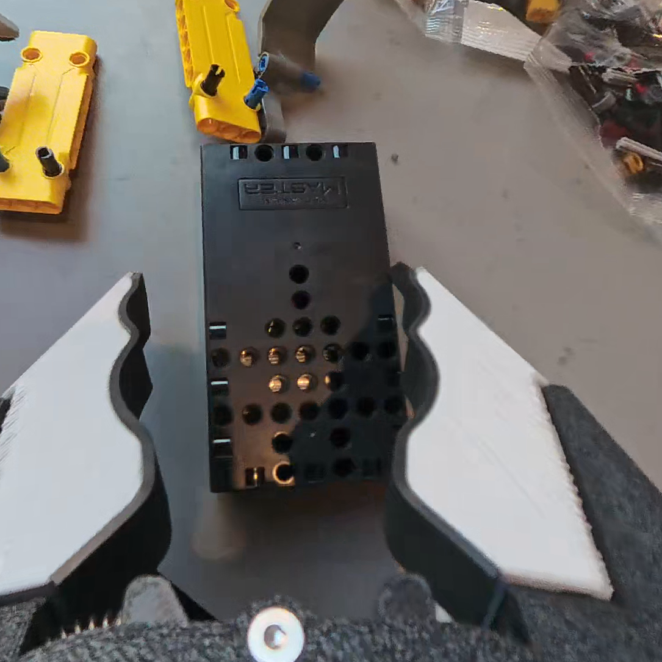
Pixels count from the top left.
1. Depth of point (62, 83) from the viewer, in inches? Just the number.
6.3
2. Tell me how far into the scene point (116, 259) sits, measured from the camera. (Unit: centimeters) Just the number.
16.2
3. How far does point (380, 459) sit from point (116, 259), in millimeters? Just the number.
109
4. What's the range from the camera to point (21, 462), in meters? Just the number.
0.071
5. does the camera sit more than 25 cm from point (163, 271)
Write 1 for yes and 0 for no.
0
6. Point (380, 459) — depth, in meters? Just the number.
0.142
